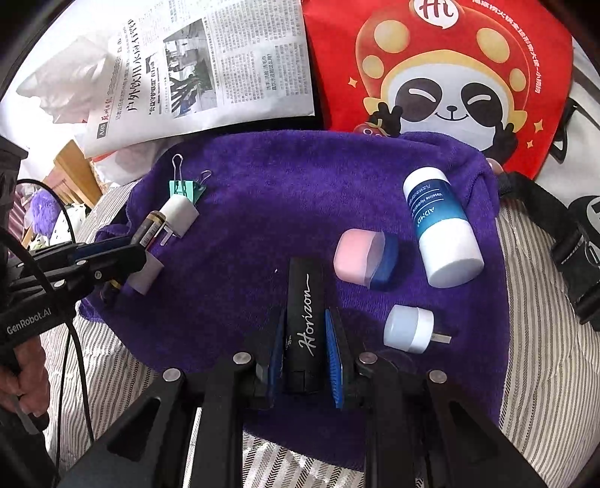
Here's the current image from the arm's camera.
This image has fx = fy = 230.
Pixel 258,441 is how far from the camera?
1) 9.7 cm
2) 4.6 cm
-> 1)
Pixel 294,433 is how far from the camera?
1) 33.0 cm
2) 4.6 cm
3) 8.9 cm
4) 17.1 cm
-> 3)
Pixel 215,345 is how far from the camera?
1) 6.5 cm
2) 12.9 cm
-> 2)
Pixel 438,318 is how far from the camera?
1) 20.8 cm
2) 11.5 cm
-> 2)
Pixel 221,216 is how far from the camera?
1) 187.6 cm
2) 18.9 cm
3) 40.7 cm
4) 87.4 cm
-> 2)
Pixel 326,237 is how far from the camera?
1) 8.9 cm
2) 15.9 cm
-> 2)
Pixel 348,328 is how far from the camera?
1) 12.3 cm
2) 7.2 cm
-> 1)
